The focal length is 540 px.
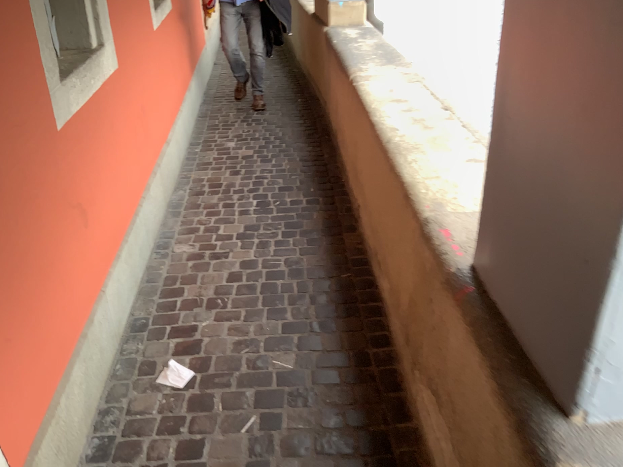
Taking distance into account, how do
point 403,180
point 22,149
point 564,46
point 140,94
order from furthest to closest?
point 140,94 → point 403,180 → point 22,149 → point 564,46

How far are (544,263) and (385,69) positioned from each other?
249cm

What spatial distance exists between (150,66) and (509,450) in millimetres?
2802

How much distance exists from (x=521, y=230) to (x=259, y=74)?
4183 mm

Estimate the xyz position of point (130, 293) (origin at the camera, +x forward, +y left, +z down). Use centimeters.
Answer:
(231, 78, 26)

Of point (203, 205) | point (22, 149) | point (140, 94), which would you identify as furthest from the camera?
point (203, 205)

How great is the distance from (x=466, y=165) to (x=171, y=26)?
8.93 feet

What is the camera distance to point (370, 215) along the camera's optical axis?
7.81 ft

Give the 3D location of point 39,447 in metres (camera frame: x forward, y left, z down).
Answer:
(1.41, 0.72, 0.57)

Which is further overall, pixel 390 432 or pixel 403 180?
pixel 403 180

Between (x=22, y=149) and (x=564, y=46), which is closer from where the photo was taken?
(x=564, y=46)

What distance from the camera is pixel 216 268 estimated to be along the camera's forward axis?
8.46ft

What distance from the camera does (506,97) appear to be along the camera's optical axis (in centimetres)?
107

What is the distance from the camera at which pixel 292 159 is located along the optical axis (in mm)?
3778

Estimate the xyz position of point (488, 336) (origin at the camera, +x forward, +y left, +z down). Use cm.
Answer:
(112, -37, 21)

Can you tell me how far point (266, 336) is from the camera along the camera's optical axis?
2.12 m

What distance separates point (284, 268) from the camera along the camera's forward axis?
2.56 metres

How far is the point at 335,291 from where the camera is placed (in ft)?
7.81

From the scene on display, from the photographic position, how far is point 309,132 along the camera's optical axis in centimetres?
427

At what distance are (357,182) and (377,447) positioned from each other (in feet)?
4.80

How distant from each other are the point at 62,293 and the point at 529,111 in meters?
1.37

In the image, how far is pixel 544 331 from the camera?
38.0 inches

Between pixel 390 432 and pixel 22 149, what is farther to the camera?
pixel 390 432
